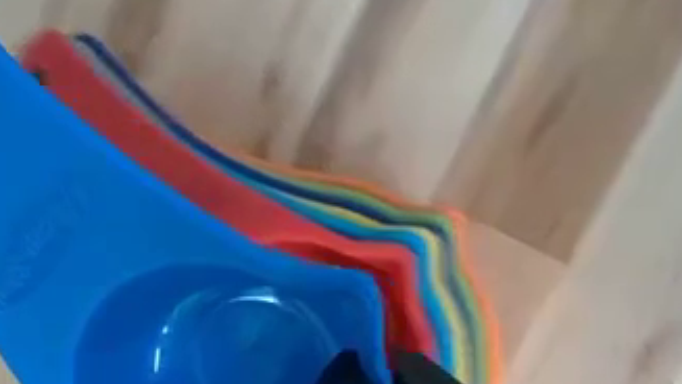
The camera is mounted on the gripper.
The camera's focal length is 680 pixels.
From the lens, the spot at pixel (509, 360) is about two hundred six millimetres away.
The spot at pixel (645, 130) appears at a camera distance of one hundred ninety-seven millimetres.
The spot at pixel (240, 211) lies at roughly one hundred twenty-seven millimetres from the camera.
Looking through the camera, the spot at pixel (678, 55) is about one hundred ninety-five millimetres away.
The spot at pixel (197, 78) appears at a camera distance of two hundred nineteen millimetres.
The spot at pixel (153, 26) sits two hundred twenty-one millimetres from the camera.
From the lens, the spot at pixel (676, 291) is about one hundred ninety-seven millimetres away.
